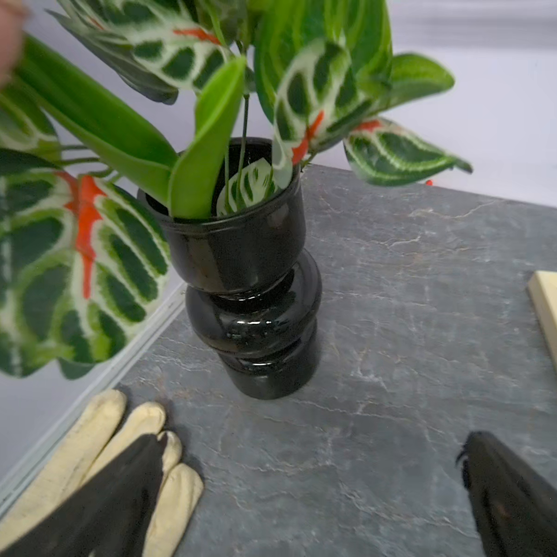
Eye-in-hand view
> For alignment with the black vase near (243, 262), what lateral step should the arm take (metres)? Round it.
0.03 m left
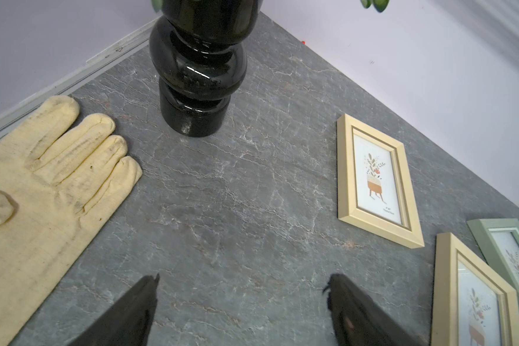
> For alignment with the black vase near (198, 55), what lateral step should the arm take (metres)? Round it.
0.04 m left
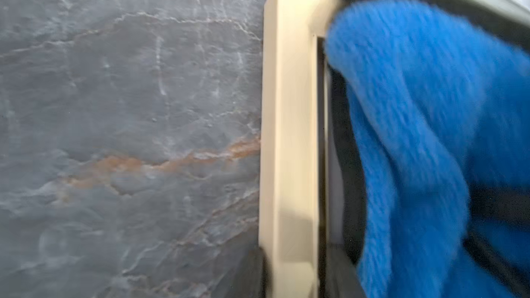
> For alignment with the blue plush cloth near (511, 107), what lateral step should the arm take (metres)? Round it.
0.07 m right
